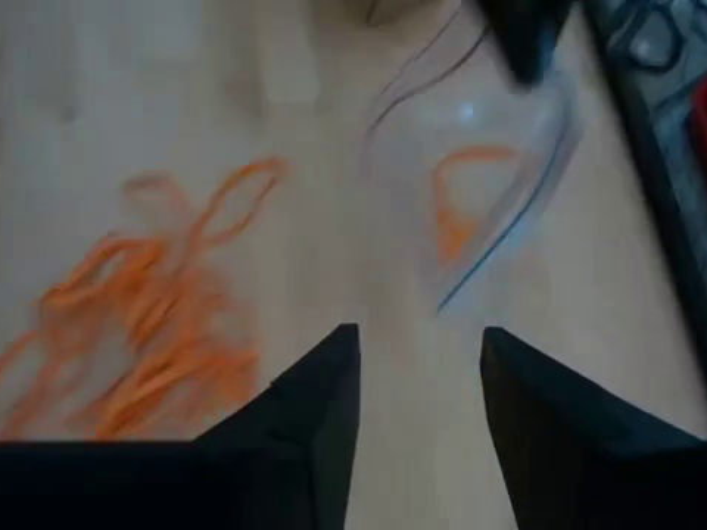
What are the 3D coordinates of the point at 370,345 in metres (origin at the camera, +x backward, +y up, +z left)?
(-0.336, -0.056, -0.012)

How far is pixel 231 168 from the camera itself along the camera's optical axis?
1.146 ft

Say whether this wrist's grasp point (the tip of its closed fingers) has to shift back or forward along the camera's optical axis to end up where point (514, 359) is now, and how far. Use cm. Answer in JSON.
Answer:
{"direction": "back", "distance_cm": 2.4}

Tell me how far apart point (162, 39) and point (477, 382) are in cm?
34.9

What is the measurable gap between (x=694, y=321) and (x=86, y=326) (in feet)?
1.55

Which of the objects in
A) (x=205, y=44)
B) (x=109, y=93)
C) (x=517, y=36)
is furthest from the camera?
(x=205, y=44)

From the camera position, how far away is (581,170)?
1.418ft

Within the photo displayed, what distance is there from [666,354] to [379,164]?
0.29 metres

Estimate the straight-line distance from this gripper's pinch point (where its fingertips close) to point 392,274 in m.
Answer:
0.25

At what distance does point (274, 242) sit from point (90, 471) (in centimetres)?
30.8

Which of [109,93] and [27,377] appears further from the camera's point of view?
[109,93]

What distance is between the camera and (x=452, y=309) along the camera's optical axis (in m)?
0.36

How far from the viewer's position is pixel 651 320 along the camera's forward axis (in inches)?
15.84

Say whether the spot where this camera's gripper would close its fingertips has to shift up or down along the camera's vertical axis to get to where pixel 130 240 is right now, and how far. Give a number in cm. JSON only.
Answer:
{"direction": "up", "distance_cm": 3.5}

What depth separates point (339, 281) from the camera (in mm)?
344

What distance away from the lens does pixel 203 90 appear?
362mm

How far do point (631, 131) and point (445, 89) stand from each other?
0.628 feet

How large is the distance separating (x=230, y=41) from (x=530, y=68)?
27.0cm

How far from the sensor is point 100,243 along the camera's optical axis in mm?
311

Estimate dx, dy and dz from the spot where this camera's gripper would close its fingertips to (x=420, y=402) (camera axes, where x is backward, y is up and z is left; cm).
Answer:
(-22.4, -7.7, -3.2)

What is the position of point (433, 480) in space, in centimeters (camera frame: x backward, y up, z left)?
(-31.9, -14.5, -5.4)

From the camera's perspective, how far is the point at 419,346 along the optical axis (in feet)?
1.13

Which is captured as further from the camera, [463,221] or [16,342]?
[463,221]

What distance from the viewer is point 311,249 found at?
0.35m

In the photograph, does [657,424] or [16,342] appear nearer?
[657,424]

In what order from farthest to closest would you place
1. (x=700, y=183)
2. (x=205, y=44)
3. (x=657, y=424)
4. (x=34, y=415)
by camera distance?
(x=700, y=183), (x=205, y=44), (x=34, y=415), (x=657, y=424)

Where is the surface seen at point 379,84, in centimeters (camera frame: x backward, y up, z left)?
(-40.4, 15.2, -2.2)
